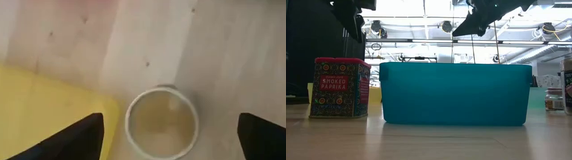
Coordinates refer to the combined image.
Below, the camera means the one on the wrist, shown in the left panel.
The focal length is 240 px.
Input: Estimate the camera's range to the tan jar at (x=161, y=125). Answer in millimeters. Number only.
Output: 187
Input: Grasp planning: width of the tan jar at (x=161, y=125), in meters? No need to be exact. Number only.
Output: 0.06
